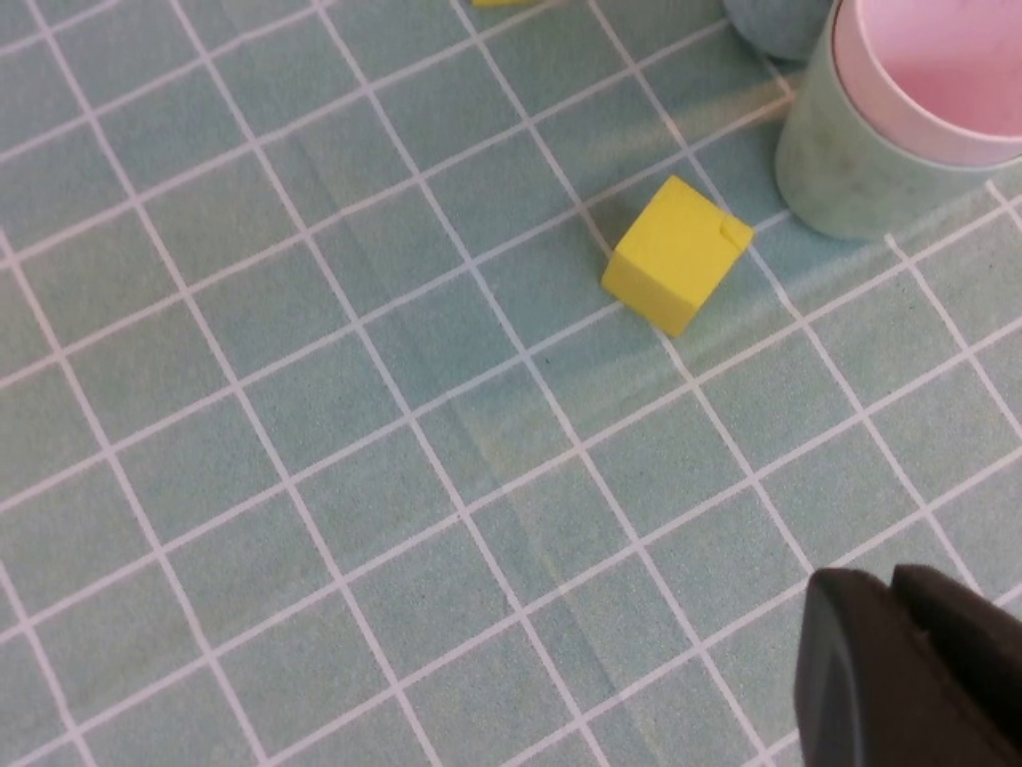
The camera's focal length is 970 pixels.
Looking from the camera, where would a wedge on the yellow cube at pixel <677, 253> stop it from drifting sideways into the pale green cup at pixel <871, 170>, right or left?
right
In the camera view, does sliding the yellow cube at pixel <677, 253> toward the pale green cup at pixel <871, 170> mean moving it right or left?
right
